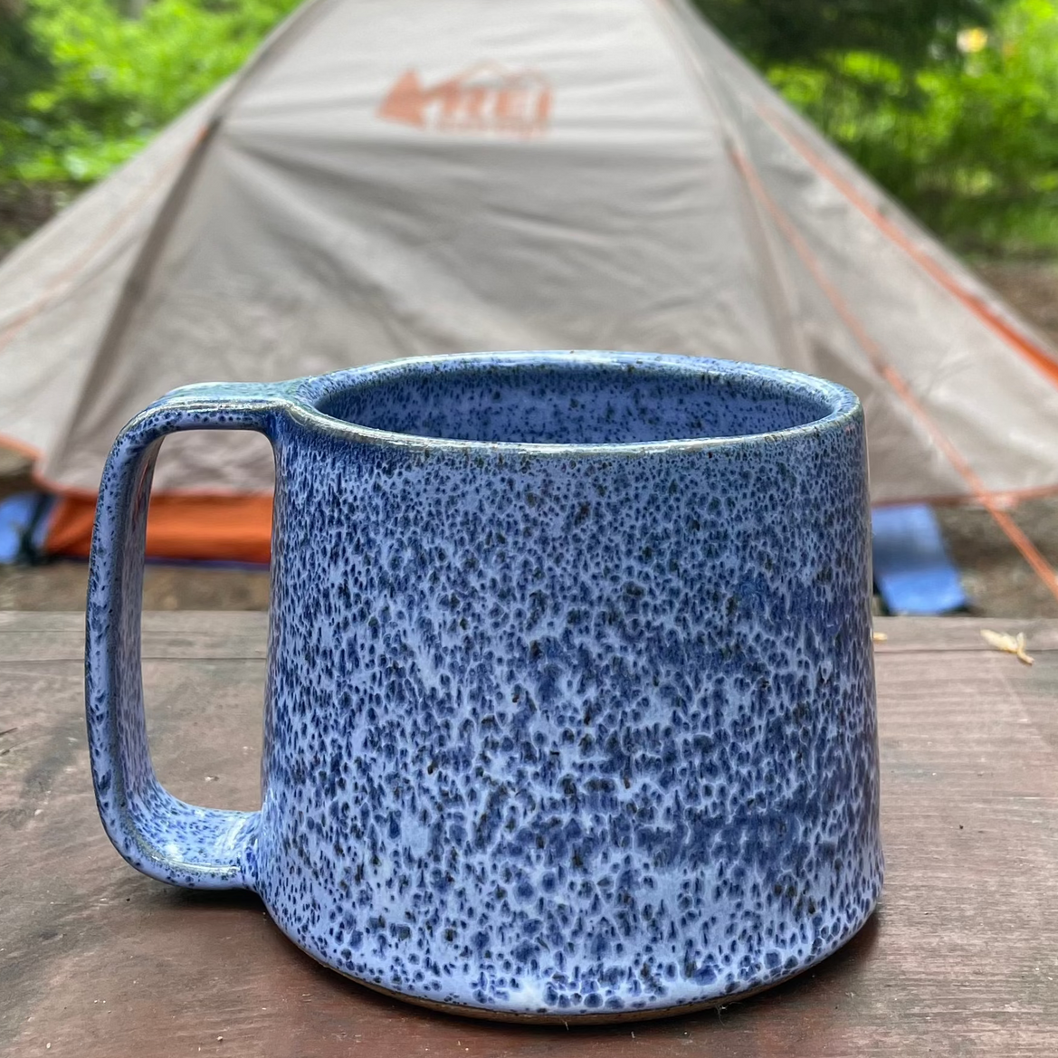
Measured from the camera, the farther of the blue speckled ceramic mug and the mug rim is the mug rim.
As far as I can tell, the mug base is 34.2 cm from the camera.
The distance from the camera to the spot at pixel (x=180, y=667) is 48.6 cm.
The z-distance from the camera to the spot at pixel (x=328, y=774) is 34.5 cm.
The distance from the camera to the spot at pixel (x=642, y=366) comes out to 38.7 cm.
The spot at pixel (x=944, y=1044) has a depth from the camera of 34.5 cm.
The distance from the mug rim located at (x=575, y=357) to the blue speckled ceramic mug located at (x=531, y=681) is 8.2 cm.
